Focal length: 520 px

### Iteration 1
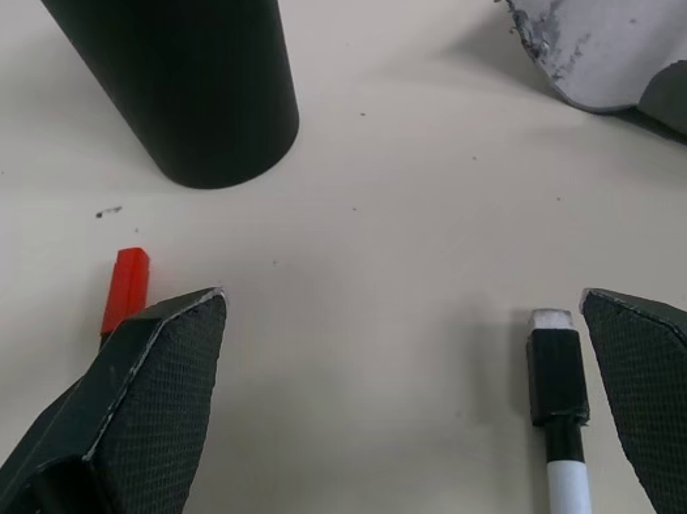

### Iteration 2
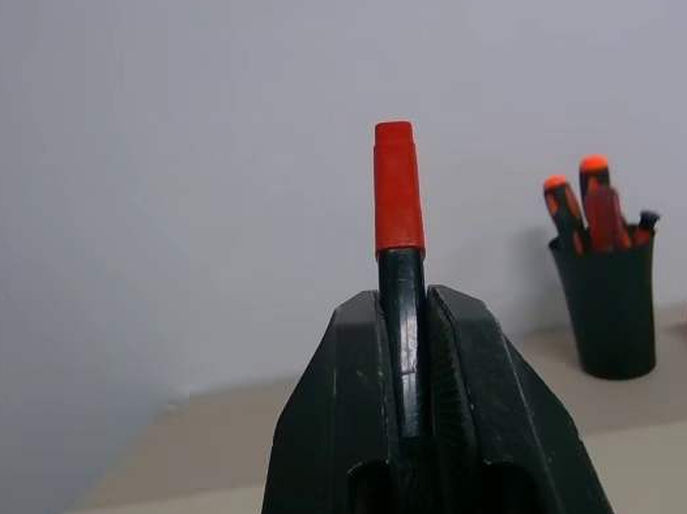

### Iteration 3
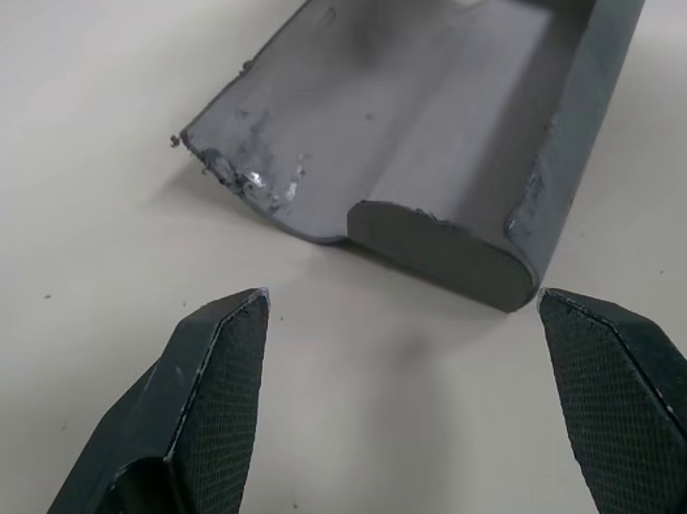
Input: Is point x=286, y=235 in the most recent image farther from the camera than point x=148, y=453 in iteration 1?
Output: yep
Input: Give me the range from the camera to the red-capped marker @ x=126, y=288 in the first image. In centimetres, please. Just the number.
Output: 16.3
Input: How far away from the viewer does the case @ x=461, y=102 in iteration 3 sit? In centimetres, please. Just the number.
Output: 20.4
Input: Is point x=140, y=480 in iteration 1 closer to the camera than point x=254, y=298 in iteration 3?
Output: yep
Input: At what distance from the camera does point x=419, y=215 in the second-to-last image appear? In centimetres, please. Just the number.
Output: 10.6
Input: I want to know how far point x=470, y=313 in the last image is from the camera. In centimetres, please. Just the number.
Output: 15.0
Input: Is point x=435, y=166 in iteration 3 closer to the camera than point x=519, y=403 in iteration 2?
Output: nope
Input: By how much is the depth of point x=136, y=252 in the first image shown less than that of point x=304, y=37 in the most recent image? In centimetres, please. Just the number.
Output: 3.7
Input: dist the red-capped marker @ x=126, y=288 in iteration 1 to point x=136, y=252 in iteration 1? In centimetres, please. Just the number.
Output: 1.5
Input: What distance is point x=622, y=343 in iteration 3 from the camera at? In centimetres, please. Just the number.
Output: 7.2
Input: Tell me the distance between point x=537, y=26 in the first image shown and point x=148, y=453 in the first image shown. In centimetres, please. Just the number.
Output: 19.8
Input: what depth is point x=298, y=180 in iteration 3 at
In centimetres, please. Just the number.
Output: 18.9
